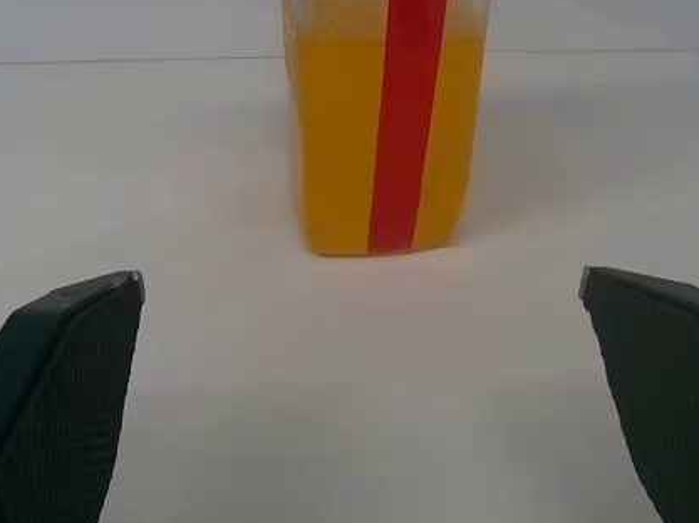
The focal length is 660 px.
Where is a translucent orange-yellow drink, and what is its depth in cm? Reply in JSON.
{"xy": [346, 118], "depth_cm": 15.4}
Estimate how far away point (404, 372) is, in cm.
14.5
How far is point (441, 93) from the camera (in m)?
0.15
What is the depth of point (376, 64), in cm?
14.8
